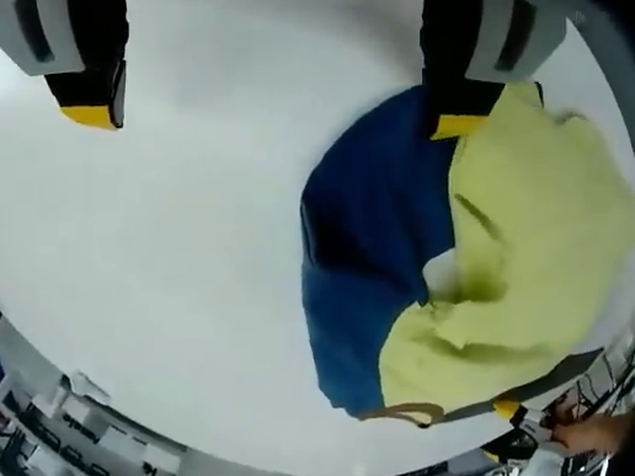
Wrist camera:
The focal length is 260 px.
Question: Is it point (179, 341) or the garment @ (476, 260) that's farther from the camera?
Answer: Point (179, 341)

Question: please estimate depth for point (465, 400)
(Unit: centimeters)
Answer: Approximately 25.6cm

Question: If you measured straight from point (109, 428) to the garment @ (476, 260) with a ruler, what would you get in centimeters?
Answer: Approximately 244.1cm

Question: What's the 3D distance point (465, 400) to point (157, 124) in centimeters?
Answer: Approximately 43.1cm

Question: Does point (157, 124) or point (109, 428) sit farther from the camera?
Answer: Point (109, 428)

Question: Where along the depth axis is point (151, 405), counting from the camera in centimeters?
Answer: Approximately 38.8cm

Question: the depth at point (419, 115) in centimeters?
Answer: Approximately 11.2cm

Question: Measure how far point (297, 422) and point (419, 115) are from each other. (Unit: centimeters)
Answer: Approximately 39.5cm

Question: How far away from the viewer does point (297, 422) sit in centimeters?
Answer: Approximately 31.4cm

